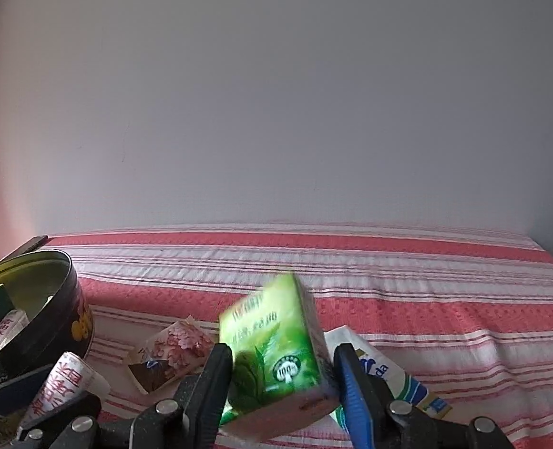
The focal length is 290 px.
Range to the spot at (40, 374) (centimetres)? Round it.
approximately 11 cm

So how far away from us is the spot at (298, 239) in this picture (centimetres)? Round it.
approximately 43 cm

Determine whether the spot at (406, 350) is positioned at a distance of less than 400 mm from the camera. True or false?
true

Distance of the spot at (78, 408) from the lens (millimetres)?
approximately 100 mm

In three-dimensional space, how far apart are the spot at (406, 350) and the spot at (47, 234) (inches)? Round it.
approximately 31 in

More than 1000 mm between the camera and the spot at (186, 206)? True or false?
false

